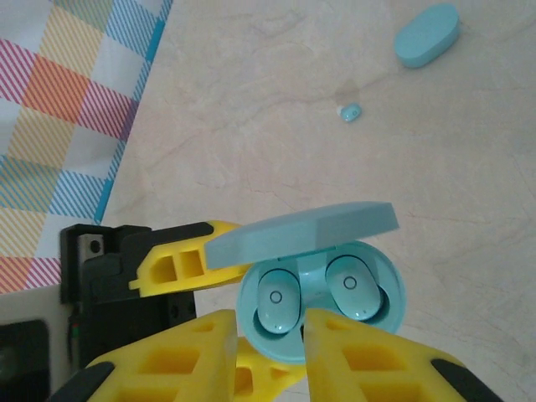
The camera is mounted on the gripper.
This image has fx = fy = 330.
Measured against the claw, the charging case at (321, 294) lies right.
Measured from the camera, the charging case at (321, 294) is 0.11 m away.
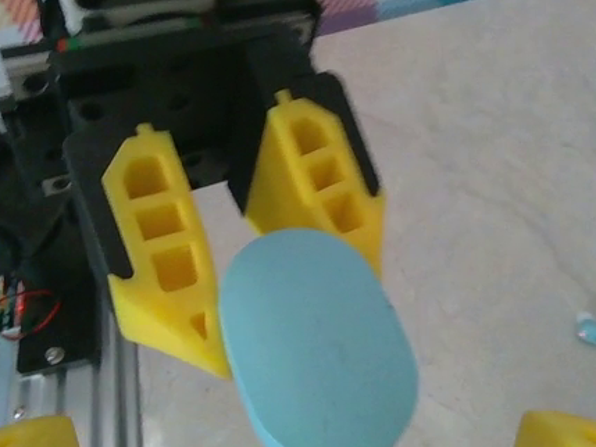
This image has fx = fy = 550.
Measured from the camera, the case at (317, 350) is 0.12 m away.
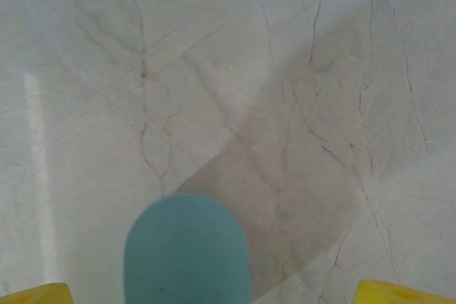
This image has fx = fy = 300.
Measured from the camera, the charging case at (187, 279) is 0.09 m away.
